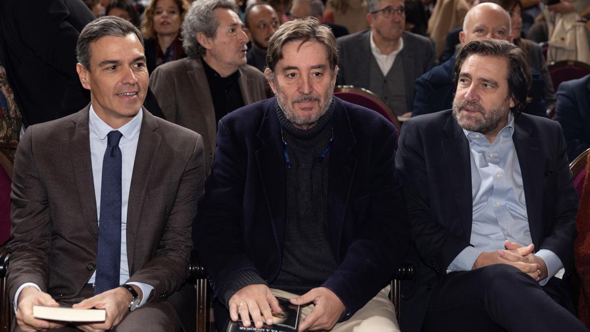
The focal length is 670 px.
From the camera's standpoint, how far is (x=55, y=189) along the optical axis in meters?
2.52

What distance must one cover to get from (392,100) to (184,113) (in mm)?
2076

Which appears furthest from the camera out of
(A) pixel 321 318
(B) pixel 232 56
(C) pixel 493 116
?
(B) pixel 232 56

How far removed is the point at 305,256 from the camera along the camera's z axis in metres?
2.62

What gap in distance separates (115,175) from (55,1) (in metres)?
1.05

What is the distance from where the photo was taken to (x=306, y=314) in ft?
8.41

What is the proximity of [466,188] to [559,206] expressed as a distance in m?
0.43

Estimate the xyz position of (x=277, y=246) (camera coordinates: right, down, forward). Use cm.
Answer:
(-7, 31, 257)

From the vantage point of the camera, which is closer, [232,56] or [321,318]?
[321,318]

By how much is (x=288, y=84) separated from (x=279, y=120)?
0.16 m

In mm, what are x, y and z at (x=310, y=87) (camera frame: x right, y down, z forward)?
(61, -309, 2633)

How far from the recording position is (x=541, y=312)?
7.33 feet

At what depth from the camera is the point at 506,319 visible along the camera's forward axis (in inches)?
92.1

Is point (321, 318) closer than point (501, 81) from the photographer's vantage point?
Yes

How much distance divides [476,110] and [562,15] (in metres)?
3.86

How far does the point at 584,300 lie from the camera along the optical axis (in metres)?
2.76

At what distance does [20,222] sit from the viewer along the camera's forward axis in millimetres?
2492

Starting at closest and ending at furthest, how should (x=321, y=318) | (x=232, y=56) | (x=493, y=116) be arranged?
(x=321, y=318) → (x=493, y=116) → (x=232, y=56)

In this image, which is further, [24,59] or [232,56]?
[232,56]

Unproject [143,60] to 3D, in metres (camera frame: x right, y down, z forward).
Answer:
(-0.61, -0.42, 2.69)

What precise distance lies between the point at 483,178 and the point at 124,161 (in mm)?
1511

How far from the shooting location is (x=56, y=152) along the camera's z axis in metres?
2.54

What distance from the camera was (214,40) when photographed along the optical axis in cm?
412
